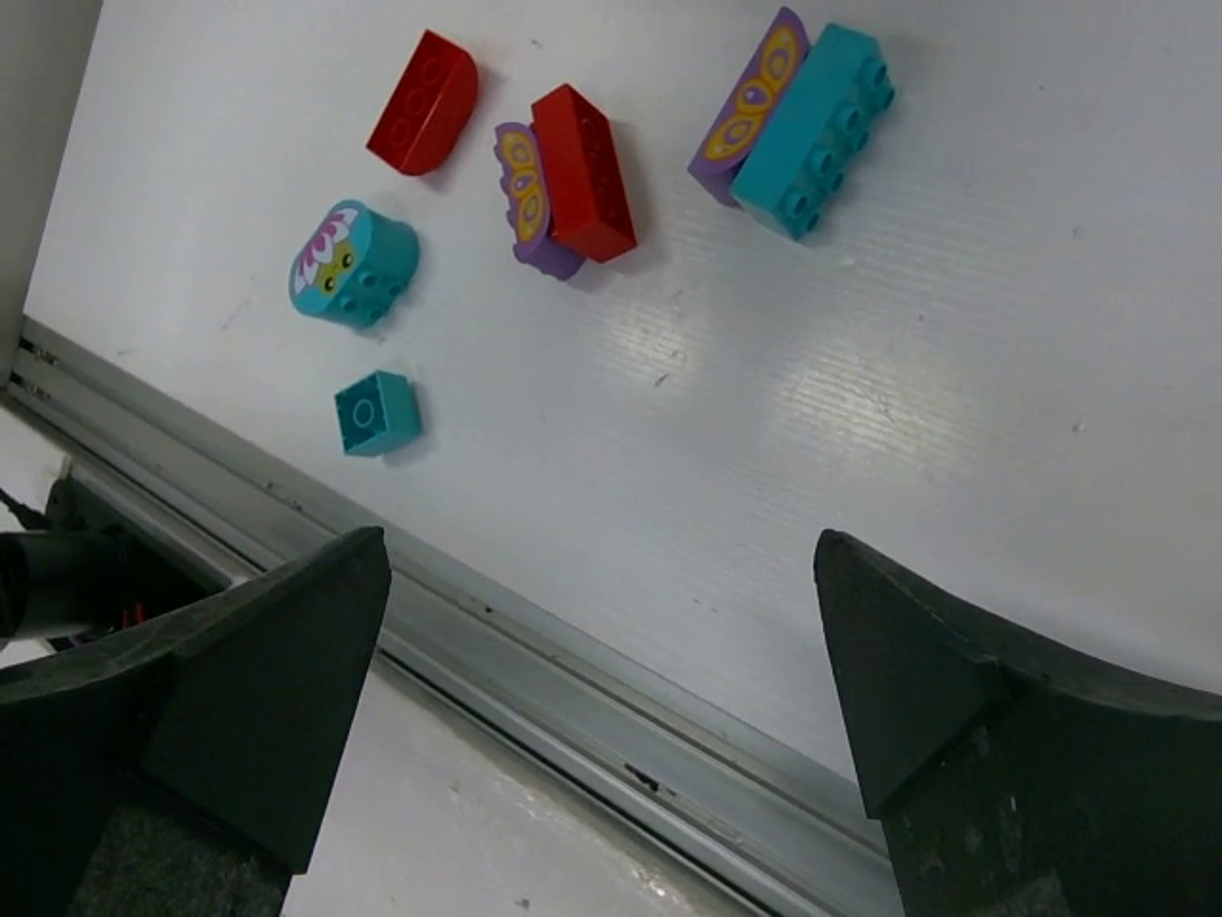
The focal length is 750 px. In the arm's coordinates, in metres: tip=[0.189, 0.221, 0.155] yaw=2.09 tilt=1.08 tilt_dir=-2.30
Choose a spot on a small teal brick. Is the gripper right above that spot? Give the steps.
Small teal brick: pixel (842, 90)
Going straight down, the gripper lands at: (811, 550)
Gap right in the image ≈ 0.026 m
Gap up in the image ≈ 0.150 m
Image right, in the arm's axes = (cos(yaw), sin(yaw)) = (cos(2.09), sin(2.09)) = (-0.496, 0.868)
Image up, in the arm's axes = (-sin(yaw), cos(yaw)) = (-0.868, -0.496)
Move = gap right × image right + gap up × image up = 0.026 × (-0.496, 0.868) + 0.150 × (-0.868, -0.496) = (-0.143, -0.052) m
Goal = tip + move = (0.189, 0.221) + (-0.143, -0.052) = (0.046, 0.169) m
Distance to move = √((-0.143)² + (-0.052)²) = 0.152 m
Lined up (within 0.02 m)? 0.152 ≥ 0.02, so no
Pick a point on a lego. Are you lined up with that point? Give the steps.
Lego: pixel (430, 106)
Going straight down, the gripper lands at: (811, 550)
Gap right in the image ≈ -0.162 m
Gap up in the image ≈ 0.203 m
Image right, in the arm's axes = (cos(yaw), sin(yaw)) = (cos(2.09), sin(2.09)) = (-0.496, 0.868)
Image up, in the arm's axes = (-sin(yaw), cos(yaw)) = (-0.868, -0.496)
Move = gap right × image right + gap up × image up = -0.162 × (-0.496, 0.868) + 0.203 × (-0.868, -0.496) = (-0.096, -0.241) m
Goal = tip + move = (0.189, 0.221) + (-0.096, -0.241) = (0.093, -0.020) m
Distance to move = √((-0.096)² + (-0.241)²) = 0.259 m
Lined up (within 0.02 m)? 0.259 ≥ 0.02, so no
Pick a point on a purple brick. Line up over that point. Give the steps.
Purple brick: pixel (524, 182)
Going straight down, the gripper lands at: (811, 550)
Gap right in the image ≈ -0.102 m
Gap up in the image ≈ 0.148 m
Image right, in the arm's axes = (cos(yaw), sin(yaw)) = (cos(2.09), sin(2.09)) = (-0.496, 0.868)
Image up, in the arm's axes = (-sin(yaw), cos(yaw)) = (-0.868, -0.496)
Move = gap right × image right + gap up × image up = -0.102 × (-0.496, 0.868) + 0.148 × (-0.868, -0.496) = (-0.078, -0.162) m
Goal = tip + move = (0.189, 0.221) + (-0.078, -0.162) = (0.111, 0.059) m
Distance to move = √((-0.078)² + (-0.162)²) = 0.180 m
Lined up already (within 0.02 m)? 0.180 ≥ 0.02, so no
